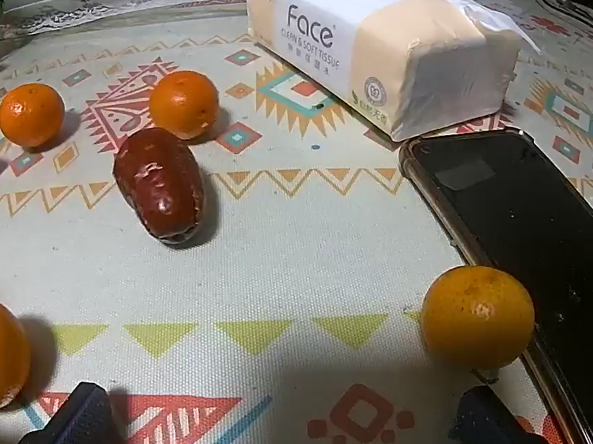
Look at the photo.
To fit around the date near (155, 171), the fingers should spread 3 centimetres.
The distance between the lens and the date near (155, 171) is 14 centimetres.
